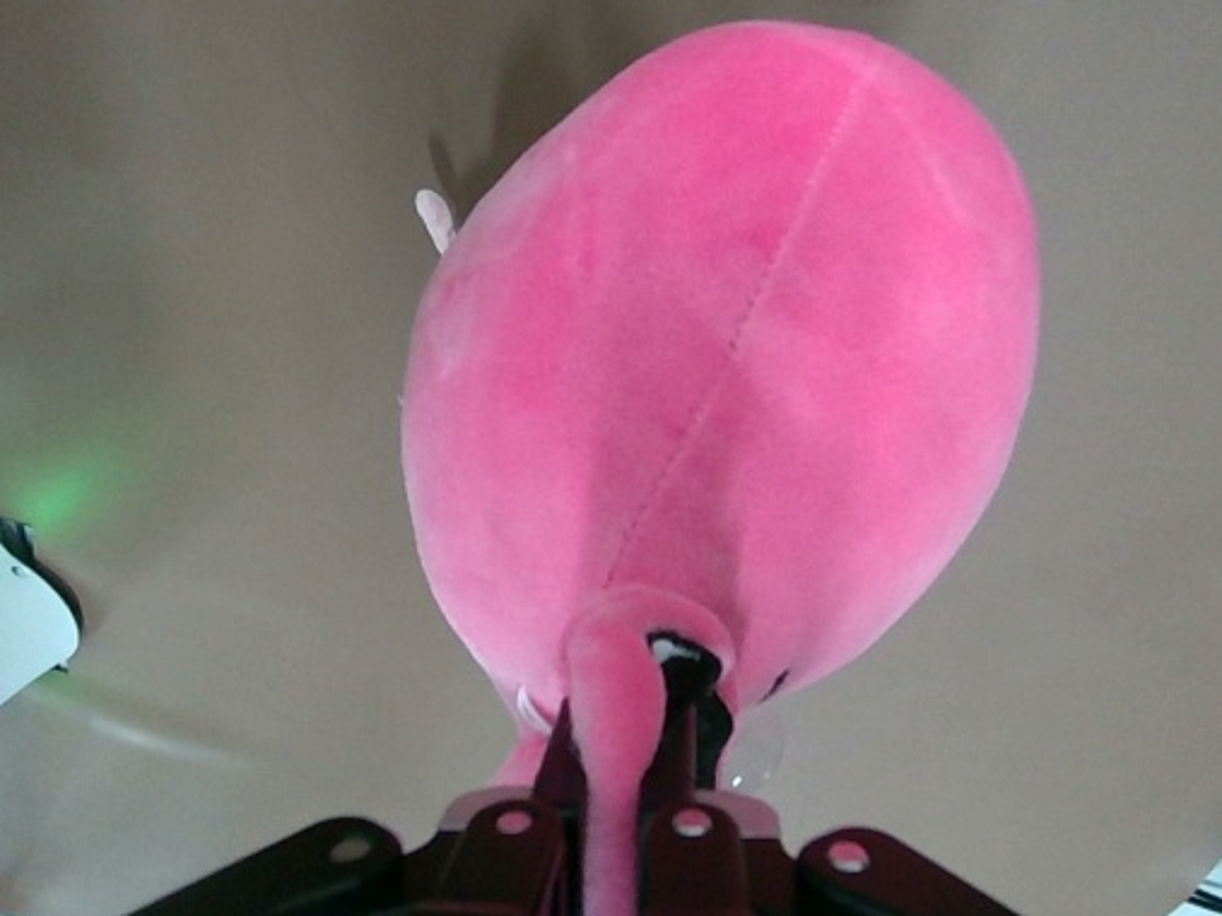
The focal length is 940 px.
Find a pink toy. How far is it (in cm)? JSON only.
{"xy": [721, 357], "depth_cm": 16.2}
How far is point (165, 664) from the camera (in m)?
0.812
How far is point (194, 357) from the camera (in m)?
0.611
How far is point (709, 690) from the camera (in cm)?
14.5
